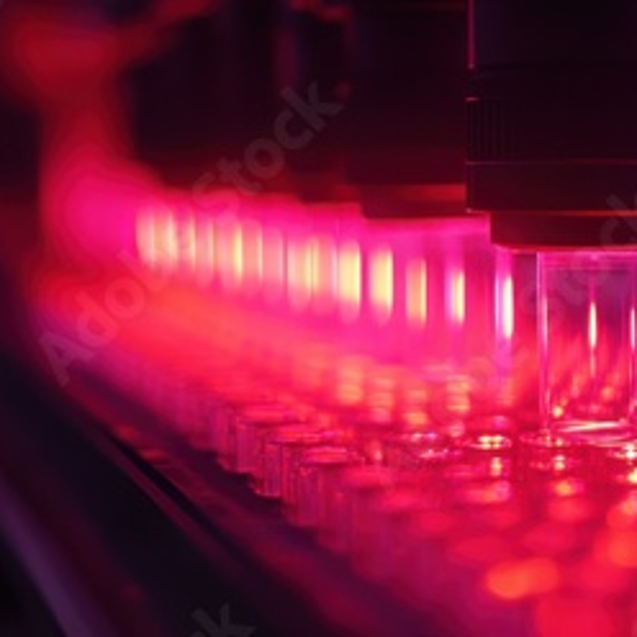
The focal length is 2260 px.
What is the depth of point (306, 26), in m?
0.441
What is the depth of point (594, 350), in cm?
38.7
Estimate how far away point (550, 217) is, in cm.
35.5
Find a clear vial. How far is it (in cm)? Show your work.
Location: (592, 342)
Endpoints: (589, 253), (594, 440)
Span in pixels = √((594 - 589)² + (440 - 253)²) = 187 px
Actual span ≈ 3.2 cm
Distance from the camera = focal length × actual span / span in pixels = 2260 × 3.2 / 187 = 38.7 cm
